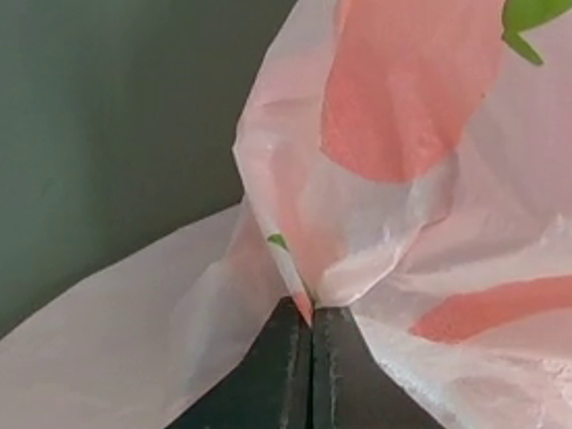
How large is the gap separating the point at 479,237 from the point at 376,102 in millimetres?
36

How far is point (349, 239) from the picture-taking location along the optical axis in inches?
6.16

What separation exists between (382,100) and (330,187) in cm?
2.4

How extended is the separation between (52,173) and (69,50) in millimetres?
28

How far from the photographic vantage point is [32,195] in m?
0.188

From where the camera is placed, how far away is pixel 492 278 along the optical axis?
6.75 inches

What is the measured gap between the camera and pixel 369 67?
0.167 metres

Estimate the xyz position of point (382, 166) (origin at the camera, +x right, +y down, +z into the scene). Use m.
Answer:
(0.020, -0.010, 0.166)

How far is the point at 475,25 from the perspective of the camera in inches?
6.70

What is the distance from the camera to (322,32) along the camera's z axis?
6.27 inches

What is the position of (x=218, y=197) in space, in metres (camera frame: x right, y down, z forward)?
(-0.017, -0.004, 0.211)

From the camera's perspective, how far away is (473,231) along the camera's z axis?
172 millimetres

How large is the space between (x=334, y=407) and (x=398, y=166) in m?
0.080

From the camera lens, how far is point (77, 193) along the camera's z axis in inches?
7.61

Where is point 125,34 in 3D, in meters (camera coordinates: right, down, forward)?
(-0.037, -0.042, 0.188)

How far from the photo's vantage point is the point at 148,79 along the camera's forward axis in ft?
0.634

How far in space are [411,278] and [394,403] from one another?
0.229ft

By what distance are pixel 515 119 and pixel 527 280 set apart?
0.035 meters
